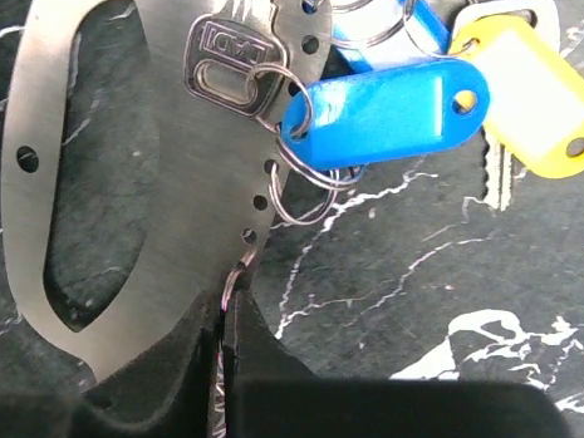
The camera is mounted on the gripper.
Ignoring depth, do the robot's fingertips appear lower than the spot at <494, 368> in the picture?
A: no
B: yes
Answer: A
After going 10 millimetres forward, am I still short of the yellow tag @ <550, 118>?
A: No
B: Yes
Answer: B
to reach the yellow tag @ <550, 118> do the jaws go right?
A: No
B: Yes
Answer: B
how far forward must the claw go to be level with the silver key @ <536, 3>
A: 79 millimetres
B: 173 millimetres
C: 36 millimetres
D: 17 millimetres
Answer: C
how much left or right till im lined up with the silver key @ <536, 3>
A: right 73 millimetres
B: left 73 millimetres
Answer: A
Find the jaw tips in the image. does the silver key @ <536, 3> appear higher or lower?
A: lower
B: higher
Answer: B
